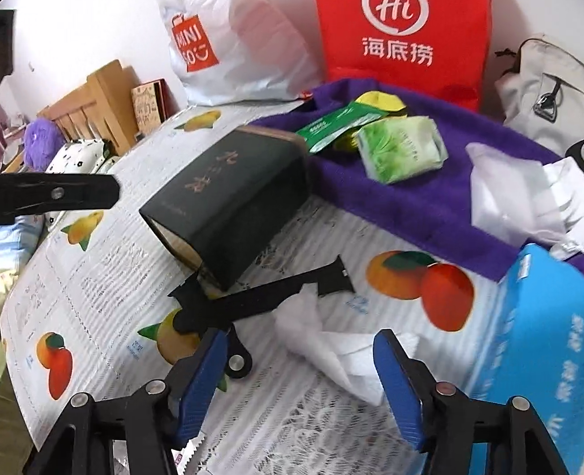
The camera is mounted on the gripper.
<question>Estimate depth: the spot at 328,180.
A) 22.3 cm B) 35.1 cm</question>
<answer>A</answer>
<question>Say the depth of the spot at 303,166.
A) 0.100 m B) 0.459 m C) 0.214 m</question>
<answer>C</answer>
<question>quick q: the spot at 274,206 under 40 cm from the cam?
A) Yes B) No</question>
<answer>A</answer>
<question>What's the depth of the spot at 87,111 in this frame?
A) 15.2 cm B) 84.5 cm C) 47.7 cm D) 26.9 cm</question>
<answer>B</answer>
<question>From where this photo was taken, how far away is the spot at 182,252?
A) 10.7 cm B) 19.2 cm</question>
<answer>B</answer>
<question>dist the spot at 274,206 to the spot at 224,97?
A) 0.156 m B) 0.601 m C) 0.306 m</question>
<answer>C</answer>
